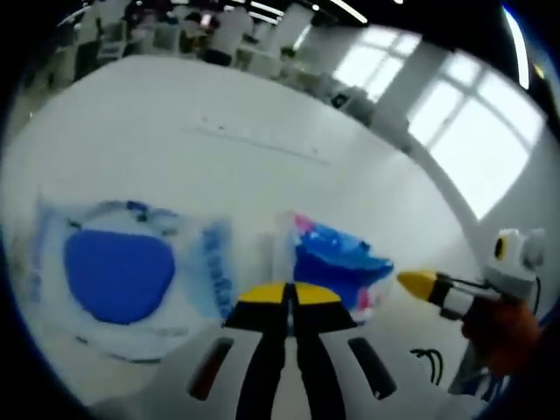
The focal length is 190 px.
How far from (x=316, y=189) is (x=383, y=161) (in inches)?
21.19

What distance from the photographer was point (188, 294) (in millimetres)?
112

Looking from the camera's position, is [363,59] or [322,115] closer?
[322,115]

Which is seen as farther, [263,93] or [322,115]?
[322,115]

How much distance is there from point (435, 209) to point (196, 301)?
3.319ft

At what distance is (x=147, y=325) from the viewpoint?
80 mm

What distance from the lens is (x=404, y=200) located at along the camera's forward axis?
499mm

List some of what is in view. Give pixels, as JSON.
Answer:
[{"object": "white-and-blue pouch", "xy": [122, 276]}]

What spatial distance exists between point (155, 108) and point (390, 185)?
627mm

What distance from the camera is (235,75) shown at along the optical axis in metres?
0.559

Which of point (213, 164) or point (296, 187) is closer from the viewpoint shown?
point (213, 164)

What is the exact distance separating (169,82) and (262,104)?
0.266 meters

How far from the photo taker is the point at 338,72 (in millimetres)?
3255

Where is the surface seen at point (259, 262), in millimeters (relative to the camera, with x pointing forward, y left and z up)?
(169, 26, -52)

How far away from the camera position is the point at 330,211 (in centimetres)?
27.1

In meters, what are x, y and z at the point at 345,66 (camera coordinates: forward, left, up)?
(3.067, -1.268, 3.029)

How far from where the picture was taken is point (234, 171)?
0.232 m

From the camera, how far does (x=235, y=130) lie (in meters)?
0.294
